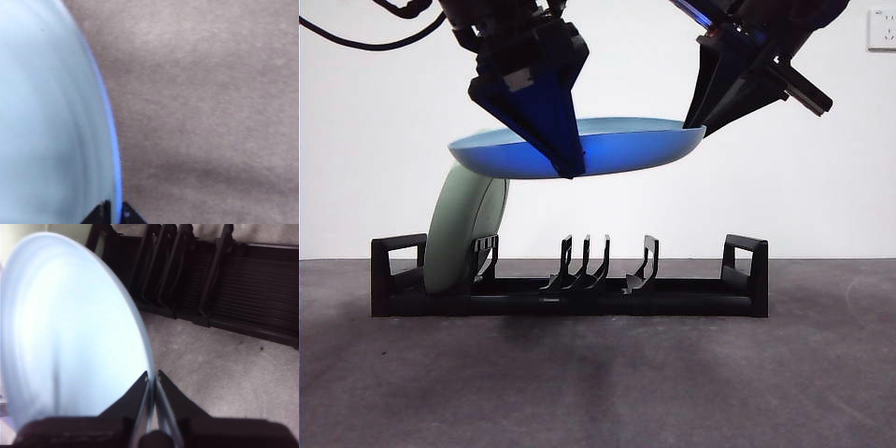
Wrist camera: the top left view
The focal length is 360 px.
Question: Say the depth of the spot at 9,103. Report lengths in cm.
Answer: 17.1 cm, roughly.

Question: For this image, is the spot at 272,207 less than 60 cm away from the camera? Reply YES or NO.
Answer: YES.

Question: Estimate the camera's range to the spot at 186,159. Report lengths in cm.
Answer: I'd say 26.4 cm.

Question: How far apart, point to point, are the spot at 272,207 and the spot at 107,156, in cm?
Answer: It's about 13.4 cm.

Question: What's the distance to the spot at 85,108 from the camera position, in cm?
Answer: Roughly 16.3 cm from the viewpoint.

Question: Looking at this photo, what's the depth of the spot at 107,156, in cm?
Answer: About 15.4 cm from the camera.

